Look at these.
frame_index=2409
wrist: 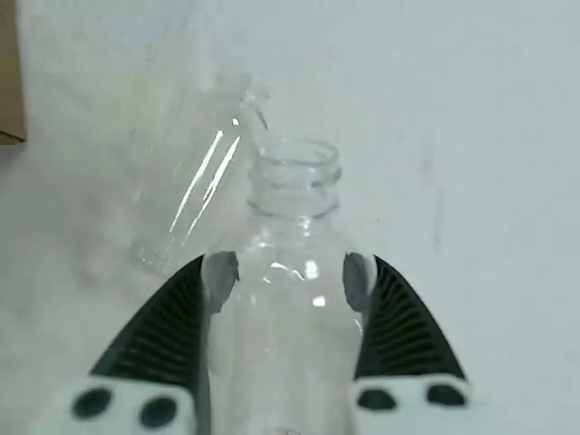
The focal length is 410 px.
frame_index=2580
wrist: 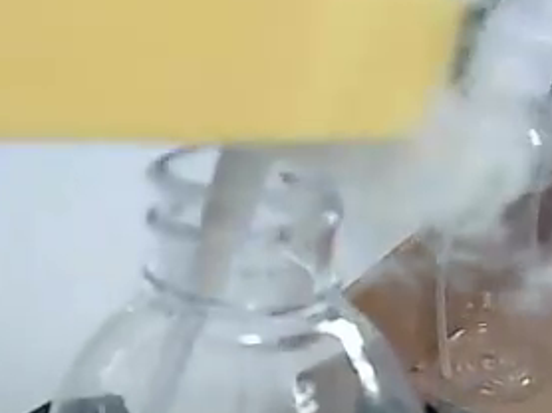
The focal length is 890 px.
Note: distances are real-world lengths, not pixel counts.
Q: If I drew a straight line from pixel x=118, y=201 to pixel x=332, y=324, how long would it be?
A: 14.2 in
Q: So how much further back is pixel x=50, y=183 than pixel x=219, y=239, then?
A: 14.9 in
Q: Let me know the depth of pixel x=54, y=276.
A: 15.7 in
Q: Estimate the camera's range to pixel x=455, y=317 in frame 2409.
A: 9.8 in
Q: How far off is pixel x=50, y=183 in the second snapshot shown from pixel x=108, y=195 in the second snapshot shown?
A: 1.5 in
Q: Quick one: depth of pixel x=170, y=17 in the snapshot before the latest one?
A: 9.1 in
